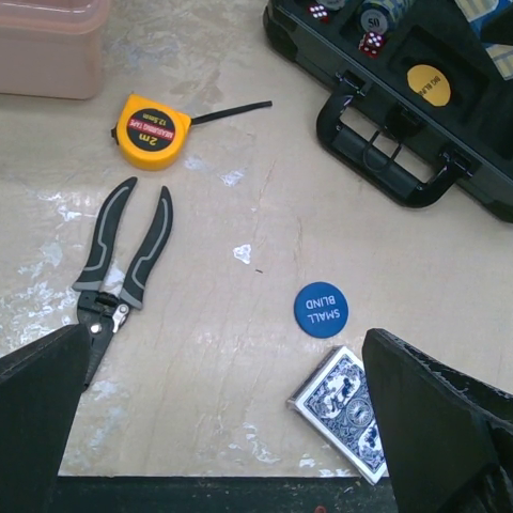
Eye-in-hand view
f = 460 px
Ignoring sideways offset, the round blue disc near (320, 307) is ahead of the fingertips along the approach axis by 0.156 meters.
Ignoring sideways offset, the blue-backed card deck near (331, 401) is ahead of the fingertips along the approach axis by 0.081 meters.
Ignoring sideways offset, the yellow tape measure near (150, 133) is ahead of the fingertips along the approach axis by 0.256 meters.
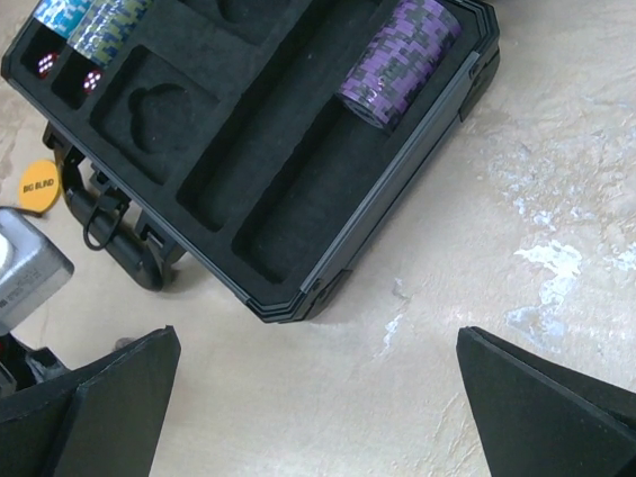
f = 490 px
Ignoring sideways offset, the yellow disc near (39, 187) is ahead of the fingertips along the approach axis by 0.245 meters.
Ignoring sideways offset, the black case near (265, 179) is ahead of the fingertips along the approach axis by 0.140 meters.
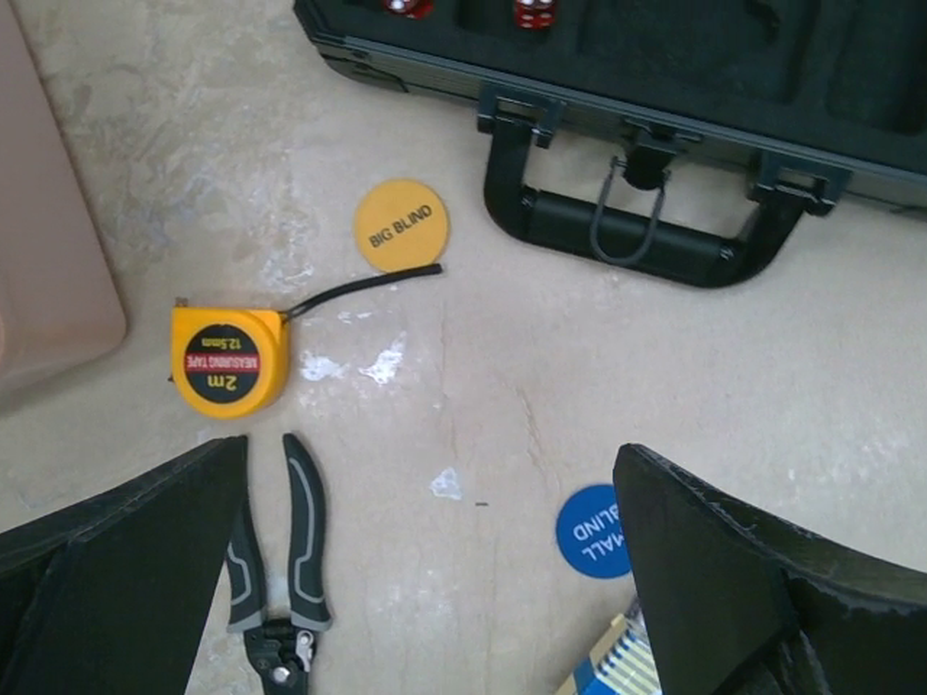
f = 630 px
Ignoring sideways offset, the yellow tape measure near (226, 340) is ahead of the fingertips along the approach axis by 0.131 meters.
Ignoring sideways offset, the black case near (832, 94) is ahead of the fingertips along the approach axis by 0.178 meters.
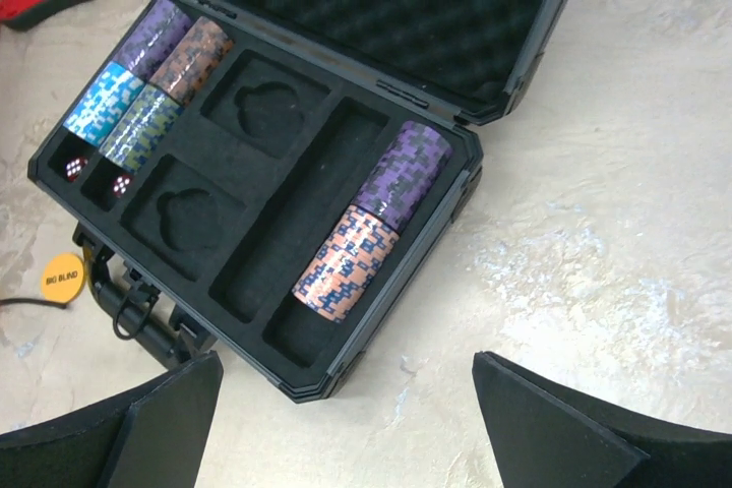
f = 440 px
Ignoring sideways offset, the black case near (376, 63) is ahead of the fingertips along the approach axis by 0.246 meters.
